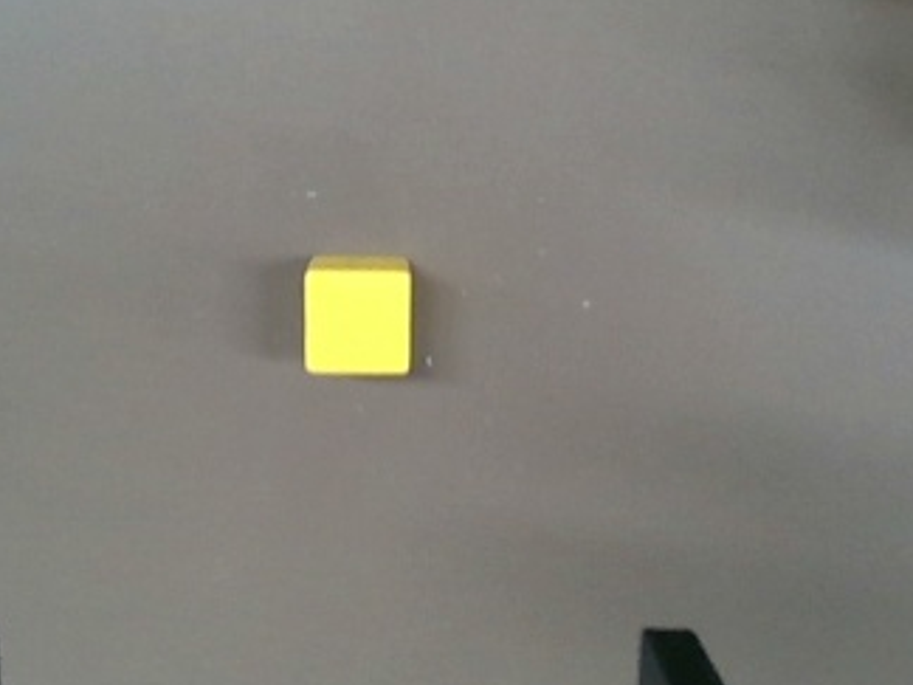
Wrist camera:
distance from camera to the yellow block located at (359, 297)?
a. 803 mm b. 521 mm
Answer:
b.
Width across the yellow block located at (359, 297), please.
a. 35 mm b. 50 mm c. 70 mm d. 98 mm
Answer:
b.
